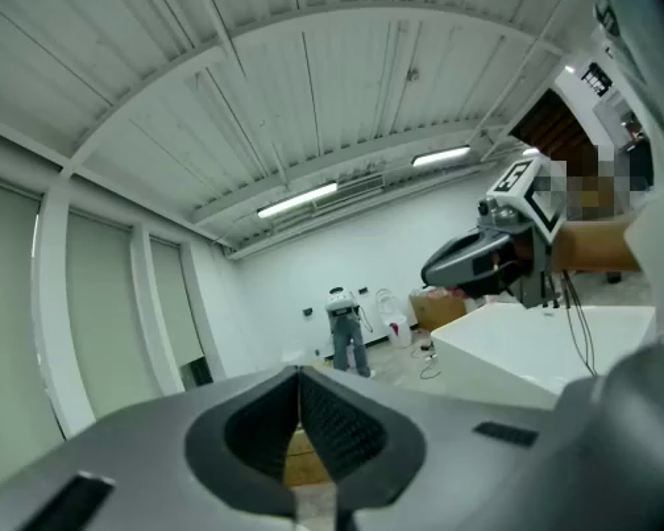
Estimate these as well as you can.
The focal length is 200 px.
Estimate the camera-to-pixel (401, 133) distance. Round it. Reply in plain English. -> It's 2.4 m away.
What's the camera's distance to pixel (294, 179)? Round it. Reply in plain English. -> About 2.3 m from the camera.
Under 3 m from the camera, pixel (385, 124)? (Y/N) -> Y.
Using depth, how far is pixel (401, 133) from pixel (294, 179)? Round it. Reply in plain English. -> Estimated: 1.6 m.
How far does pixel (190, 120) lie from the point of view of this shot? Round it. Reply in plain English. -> The camera is 1.1 m from pixel (190, 120).
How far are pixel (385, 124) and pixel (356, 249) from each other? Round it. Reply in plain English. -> The distance is about 2.2 m.
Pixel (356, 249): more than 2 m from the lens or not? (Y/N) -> Y.
